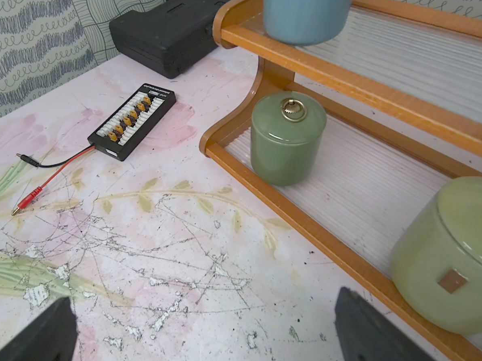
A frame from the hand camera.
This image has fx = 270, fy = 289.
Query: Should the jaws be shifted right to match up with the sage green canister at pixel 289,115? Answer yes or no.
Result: Yes.
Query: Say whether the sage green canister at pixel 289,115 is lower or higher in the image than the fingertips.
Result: Higher.
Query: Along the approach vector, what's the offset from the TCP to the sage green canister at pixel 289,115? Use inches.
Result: 7.5 in.
